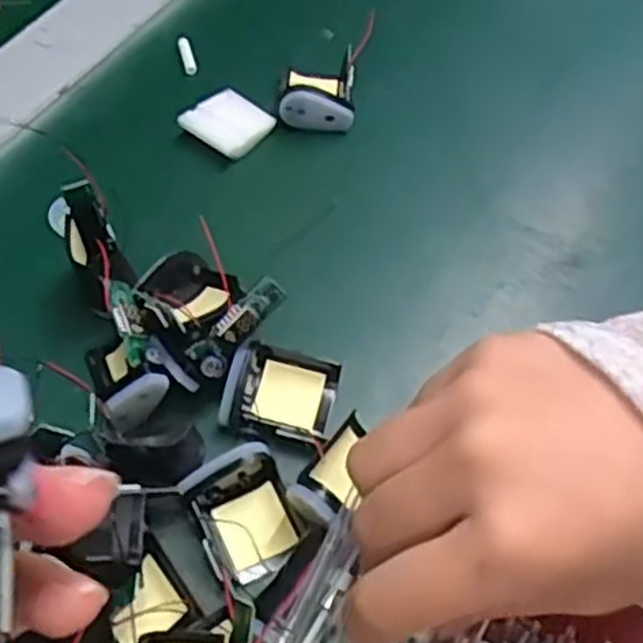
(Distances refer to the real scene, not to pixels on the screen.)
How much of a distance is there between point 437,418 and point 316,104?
0.744 ft

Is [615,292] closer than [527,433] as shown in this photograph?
No

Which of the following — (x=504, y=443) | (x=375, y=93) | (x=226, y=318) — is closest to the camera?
(x=504, y=443)

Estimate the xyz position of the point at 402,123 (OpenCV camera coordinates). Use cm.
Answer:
(4.1, -9.9, 41.3)

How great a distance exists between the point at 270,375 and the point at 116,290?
7.0 cm

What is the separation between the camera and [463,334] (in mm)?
355

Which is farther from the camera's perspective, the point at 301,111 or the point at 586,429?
the point at 301,111

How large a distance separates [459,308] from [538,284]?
0.131 feet

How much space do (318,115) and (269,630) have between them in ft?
0.795

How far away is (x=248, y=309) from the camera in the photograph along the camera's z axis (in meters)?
0.310

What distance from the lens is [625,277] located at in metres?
0.377

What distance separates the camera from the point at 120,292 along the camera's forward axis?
325mm

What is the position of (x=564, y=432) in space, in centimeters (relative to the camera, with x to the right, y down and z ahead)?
(5.7, 2.6, 19.6)

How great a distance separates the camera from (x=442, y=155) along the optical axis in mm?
405

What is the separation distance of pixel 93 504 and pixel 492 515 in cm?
10.1

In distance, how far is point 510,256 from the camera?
1.234 ft

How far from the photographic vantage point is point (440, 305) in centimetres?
35.9

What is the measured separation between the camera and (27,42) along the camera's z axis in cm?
43.1

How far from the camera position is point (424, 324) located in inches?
13.98

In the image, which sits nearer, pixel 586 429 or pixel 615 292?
pixel 586 429

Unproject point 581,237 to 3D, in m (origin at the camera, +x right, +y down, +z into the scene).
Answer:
(0.119, -0.039, 0.384)

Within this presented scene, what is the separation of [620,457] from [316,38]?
0.314 m

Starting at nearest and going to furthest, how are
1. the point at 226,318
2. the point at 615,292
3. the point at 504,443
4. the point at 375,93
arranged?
the point at 504,443 < the point at 226,318 < the point at 615,292 < the point at 375,93
